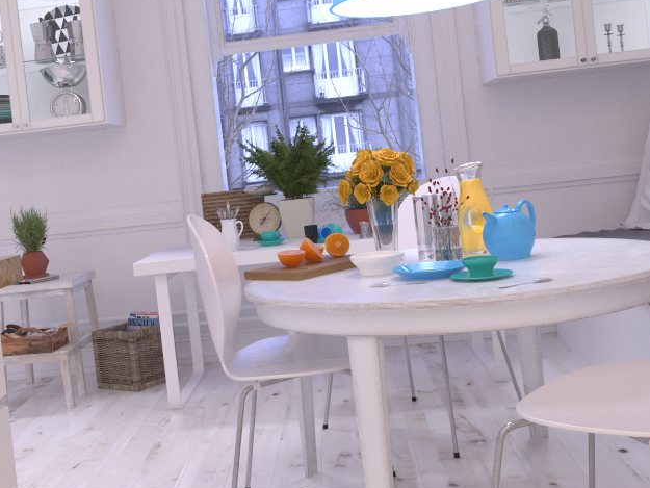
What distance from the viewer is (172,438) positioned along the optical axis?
3.39 meters

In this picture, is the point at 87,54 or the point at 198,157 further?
the point at 198,157

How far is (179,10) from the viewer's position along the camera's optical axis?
4.58 m

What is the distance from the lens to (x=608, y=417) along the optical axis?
5.64 feet

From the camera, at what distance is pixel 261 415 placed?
359 cm

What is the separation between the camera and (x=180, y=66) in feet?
15.1

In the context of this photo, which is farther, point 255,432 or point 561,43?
point 561,43

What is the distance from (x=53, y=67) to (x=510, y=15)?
212 centimetres

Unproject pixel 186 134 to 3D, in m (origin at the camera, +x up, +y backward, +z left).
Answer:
(0.55, -4.63, 0.70)

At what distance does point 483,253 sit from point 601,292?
67 cm

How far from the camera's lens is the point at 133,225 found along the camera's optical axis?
15.3 feet

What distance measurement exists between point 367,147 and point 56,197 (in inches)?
148

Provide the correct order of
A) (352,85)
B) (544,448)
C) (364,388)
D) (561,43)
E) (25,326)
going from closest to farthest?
(364,388) → (544,448) → (561,43) → (25,326) → (352,85)

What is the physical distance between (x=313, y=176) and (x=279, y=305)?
1.93 metres

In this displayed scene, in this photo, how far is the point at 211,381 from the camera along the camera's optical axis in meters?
4.25

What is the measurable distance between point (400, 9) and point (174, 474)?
5.60 ft

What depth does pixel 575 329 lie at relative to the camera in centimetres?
413

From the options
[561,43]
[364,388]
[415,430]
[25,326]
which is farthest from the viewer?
[25,326]

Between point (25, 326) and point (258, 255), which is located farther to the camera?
point (25, 326)

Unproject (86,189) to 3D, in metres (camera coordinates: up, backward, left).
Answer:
(0.28, -4.67, 1.23)

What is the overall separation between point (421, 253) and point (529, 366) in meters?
0.58

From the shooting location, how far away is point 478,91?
15.1 ft

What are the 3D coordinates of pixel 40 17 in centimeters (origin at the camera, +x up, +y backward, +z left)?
(107, -420, 134)
